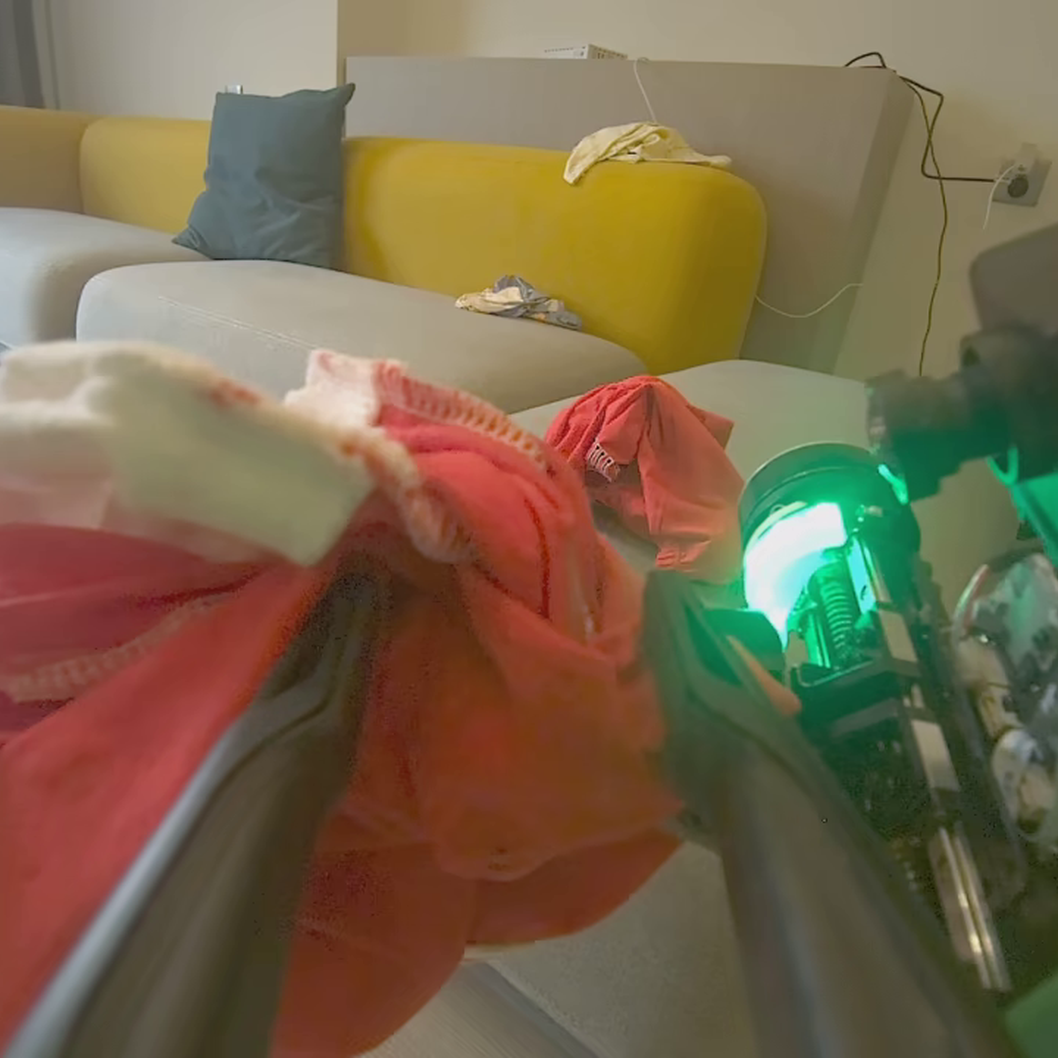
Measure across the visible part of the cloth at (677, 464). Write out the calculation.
Real size ≈ 10.9 cm
Edges: (620, 522), (725, 417)
Size in pixels = √((725 - 620)² + (522 - 417)²) = 148 px
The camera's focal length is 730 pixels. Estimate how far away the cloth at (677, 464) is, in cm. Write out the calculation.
Distance from the camera = focal length × real size / size in pixels = 730 × 10.9 / 148 = 53.8 cm
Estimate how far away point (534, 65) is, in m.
1.671
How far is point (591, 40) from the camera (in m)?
1.912
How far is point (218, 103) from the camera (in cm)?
185.9
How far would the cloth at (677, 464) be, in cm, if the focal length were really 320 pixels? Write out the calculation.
Distance from the camera = focal length × real size / size in pixels = 320 × 10.9 / 148 = 23.6 cm
